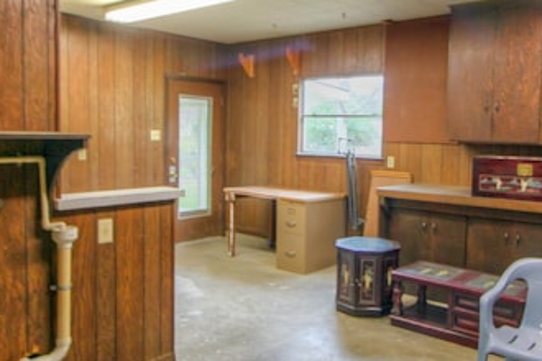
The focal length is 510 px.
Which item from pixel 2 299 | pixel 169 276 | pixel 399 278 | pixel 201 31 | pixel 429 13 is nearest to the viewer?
pixel 2 299

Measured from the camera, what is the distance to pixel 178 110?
644 cm

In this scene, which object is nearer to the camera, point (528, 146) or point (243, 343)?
point (243, 343)

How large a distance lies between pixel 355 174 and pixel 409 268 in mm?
1793

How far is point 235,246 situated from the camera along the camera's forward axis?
631 centimetres

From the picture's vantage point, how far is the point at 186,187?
6.70 metres

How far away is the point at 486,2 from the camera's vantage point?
13.8 ft

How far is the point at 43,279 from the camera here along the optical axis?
2.52 m

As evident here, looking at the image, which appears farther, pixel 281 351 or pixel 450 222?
pixel 450 222

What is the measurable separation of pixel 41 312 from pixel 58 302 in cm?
11

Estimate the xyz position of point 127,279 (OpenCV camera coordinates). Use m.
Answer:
(-0.75, 0.52, 2.81)

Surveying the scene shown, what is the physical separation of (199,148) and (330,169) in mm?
1892

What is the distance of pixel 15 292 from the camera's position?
7.99 ft

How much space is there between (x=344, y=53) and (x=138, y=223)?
11.9ft

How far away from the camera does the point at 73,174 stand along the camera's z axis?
5601mm

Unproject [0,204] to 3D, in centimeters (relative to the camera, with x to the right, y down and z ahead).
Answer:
(-116, 10, 236)

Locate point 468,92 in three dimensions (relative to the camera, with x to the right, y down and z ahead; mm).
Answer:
(1775, -786, 4374)

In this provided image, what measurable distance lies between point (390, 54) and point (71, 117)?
3409mm

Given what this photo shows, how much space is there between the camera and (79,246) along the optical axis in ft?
8.59

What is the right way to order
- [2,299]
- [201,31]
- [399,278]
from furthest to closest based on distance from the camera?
[201,31] > [399,278] > [2,299]

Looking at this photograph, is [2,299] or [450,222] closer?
[2,299]

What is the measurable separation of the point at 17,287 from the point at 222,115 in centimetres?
478

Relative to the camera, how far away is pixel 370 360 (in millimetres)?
3258
